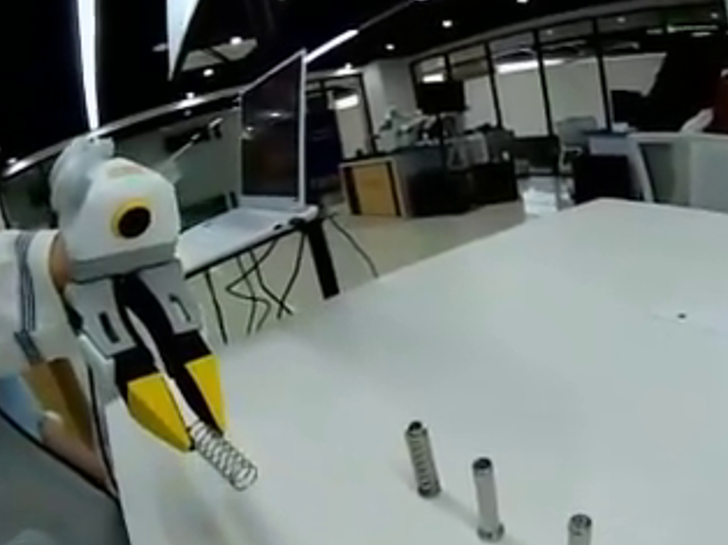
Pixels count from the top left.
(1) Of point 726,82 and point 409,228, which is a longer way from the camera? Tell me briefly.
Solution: Looks like point 409,228.
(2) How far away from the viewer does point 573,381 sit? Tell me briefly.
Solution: Estimated at 0.41 m.
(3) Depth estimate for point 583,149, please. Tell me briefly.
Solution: Looks like 4.74 m.
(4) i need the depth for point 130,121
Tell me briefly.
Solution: Close to 5.51 m.
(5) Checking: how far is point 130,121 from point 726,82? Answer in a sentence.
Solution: It's about 6.02 m.
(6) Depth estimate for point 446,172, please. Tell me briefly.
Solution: Close to 5.04 m.
